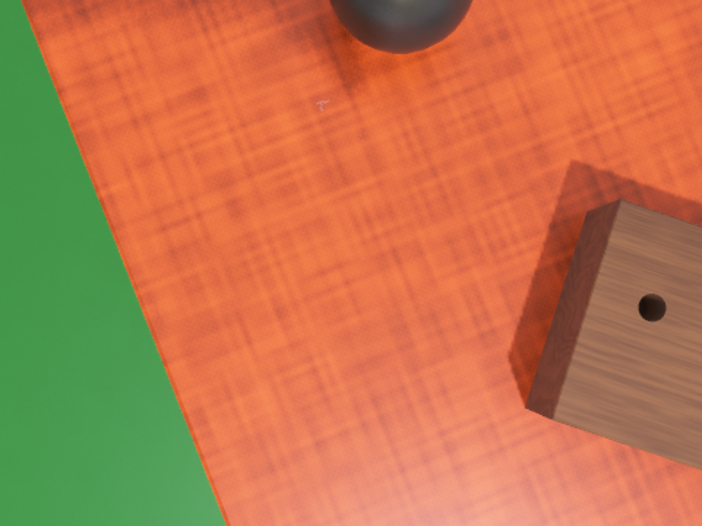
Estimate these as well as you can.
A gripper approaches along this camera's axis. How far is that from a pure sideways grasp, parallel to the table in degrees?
85
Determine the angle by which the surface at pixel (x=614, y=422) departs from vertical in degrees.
90
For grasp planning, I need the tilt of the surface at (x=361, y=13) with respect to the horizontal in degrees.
64
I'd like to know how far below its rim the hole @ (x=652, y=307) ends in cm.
2.0
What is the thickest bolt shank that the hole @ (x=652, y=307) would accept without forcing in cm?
1.0
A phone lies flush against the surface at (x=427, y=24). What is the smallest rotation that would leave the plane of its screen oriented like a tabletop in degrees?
62
